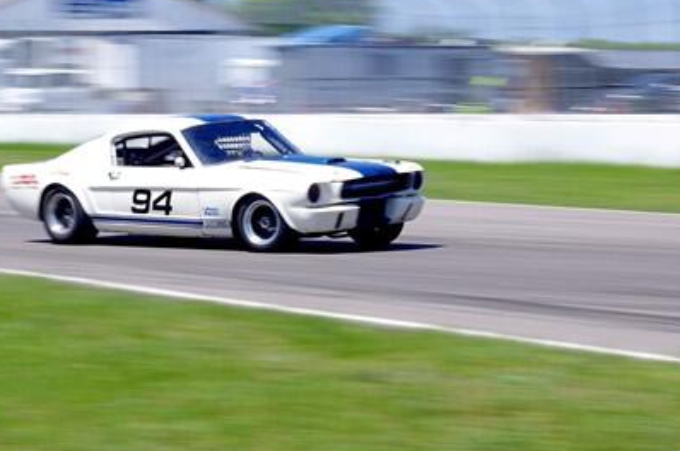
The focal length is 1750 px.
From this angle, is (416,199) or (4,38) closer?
(416,199)

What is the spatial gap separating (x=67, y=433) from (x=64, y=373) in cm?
135

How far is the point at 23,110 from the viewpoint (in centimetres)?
3797

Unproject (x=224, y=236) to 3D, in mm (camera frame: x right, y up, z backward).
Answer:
(-1006, -97, -15240)

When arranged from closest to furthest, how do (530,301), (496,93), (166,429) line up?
(166,429) < (530,301) < (496,93)

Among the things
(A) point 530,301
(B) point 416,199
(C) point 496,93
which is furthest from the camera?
(C) point 496,93

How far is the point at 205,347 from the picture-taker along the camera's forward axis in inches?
382

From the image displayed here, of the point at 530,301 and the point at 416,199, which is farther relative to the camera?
the point at 416,199

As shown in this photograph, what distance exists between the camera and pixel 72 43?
37.5 metres

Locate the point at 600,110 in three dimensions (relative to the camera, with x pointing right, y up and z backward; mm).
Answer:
(4071, 1807, -27466)

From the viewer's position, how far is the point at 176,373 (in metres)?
8.98

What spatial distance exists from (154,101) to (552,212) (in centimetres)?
1721

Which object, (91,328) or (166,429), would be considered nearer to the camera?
(166,429)

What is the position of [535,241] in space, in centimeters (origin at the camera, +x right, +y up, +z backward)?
(177, -14, -1596)

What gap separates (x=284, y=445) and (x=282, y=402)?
2.75 feet

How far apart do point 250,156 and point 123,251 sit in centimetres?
142

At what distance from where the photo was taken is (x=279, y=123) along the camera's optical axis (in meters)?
30.8

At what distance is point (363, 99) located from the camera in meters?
30.2

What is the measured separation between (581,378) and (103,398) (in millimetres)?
2331

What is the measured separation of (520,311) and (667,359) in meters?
2.17

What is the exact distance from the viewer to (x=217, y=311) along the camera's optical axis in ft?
36.0

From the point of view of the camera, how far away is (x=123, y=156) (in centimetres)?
1611

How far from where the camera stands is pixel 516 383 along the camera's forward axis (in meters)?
8.53
